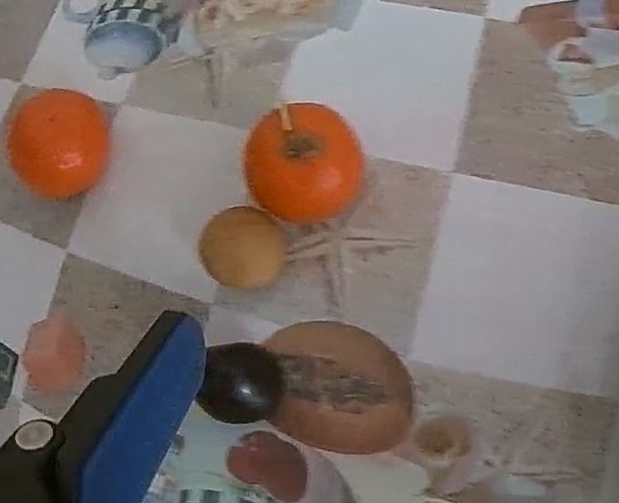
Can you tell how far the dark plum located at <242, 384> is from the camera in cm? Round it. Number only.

15

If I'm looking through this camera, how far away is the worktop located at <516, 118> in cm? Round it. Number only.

17

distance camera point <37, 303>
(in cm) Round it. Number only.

20

